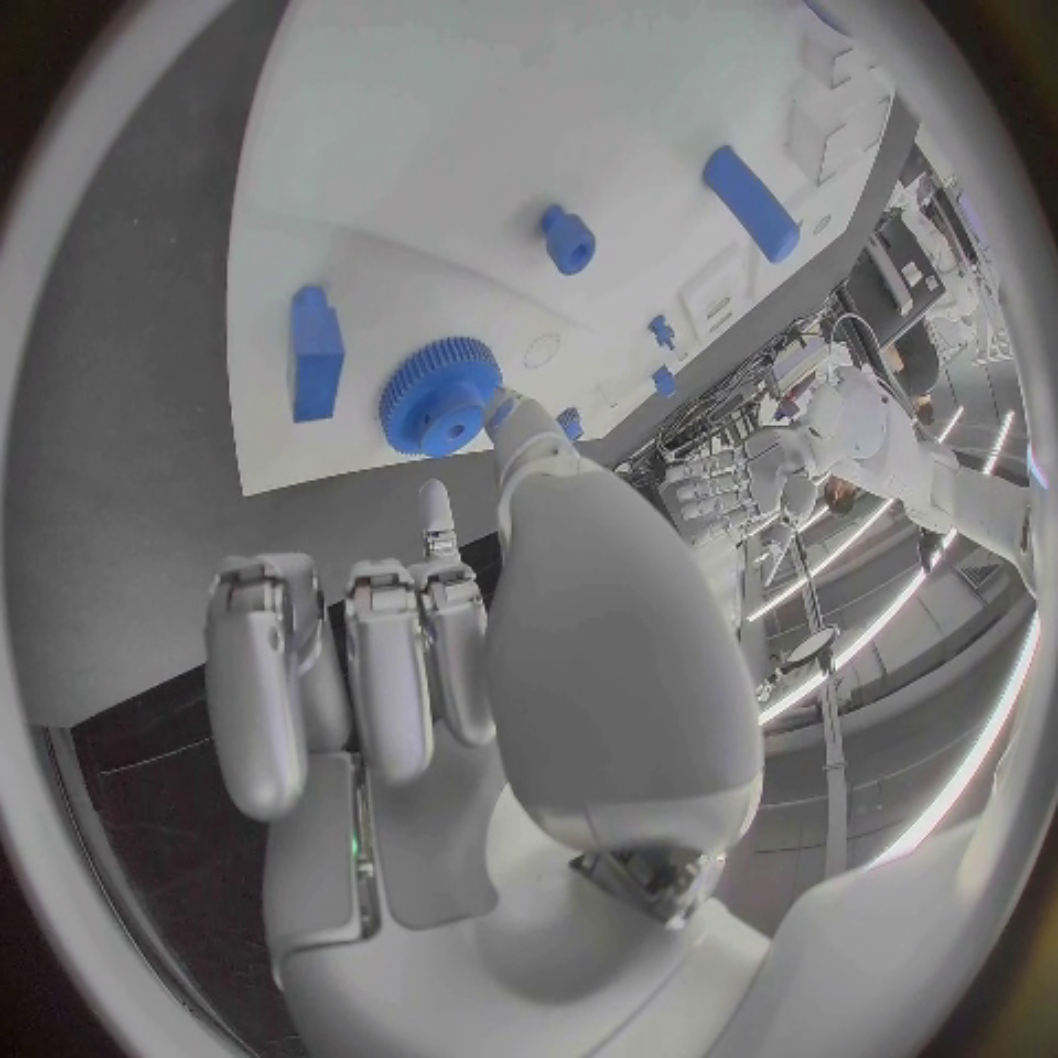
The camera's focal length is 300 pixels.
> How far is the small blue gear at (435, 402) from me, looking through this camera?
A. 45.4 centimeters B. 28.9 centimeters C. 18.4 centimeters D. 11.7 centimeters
D
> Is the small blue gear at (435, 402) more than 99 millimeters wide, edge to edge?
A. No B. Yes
A
